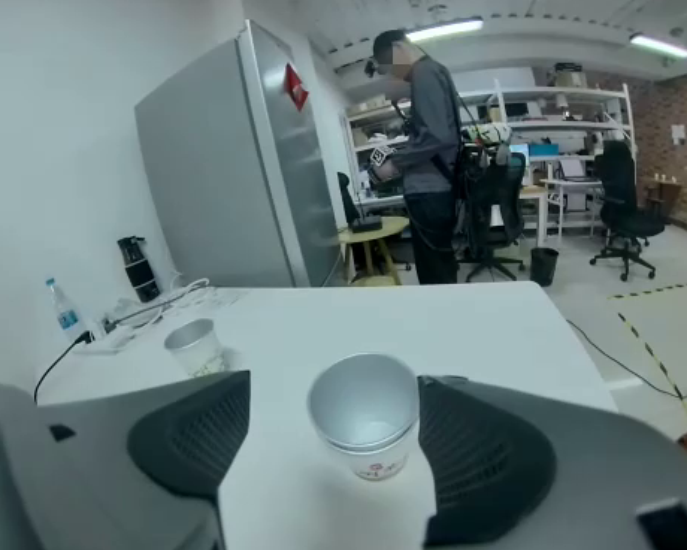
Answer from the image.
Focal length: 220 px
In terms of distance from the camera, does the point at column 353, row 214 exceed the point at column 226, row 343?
Yes.
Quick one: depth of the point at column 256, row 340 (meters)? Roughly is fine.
Its depth is about 0.39 m.
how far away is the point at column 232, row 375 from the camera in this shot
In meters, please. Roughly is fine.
Approximately 0.08 m.
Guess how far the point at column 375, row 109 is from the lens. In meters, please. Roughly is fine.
The camera is 2.50 m from the point at column 375, row 109.
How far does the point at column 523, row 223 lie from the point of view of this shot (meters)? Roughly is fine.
Close to 1.53 m.
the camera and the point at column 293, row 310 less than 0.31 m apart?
No.
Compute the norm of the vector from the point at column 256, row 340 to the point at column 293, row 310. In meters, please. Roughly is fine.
It's about 0.11 m.
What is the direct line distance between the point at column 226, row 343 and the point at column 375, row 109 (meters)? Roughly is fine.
Somewhere around 3.15 m.
